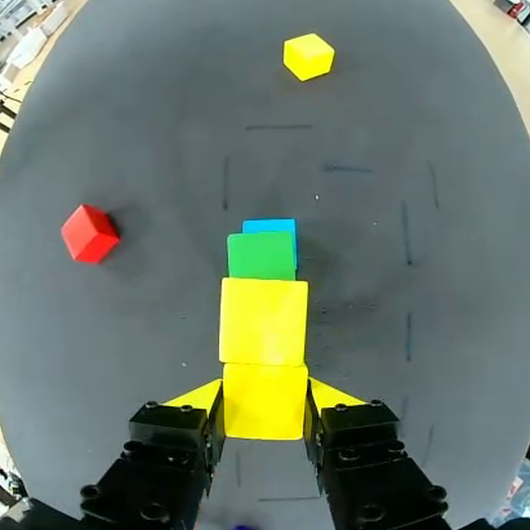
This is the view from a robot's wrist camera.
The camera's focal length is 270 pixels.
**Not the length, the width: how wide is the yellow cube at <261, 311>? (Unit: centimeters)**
2.8

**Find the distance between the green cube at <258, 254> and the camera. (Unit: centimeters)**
12.4

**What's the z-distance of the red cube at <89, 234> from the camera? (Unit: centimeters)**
15.5

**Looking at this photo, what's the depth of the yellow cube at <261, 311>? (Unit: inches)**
3.6

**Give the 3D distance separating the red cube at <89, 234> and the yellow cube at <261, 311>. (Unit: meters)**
0.145

